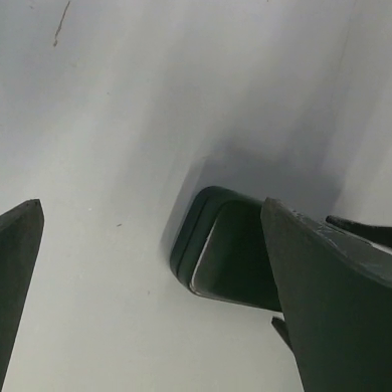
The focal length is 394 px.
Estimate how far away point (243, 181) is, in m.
0.28
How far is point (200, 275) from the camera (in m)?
0.24
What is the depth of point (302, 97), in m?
0.28
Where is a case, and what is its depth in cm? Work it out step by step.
Pixel: (227, 251)
Edge pixels: (222, 301), (241, 194)
Apparent span = √((241 - 222)² + (301 - 194)²) = 109 px
Real span ≈ 7.1 cm
Depth = focal length × real span / apparent span = 394 × 7.1 / 109 = 25.7 cm
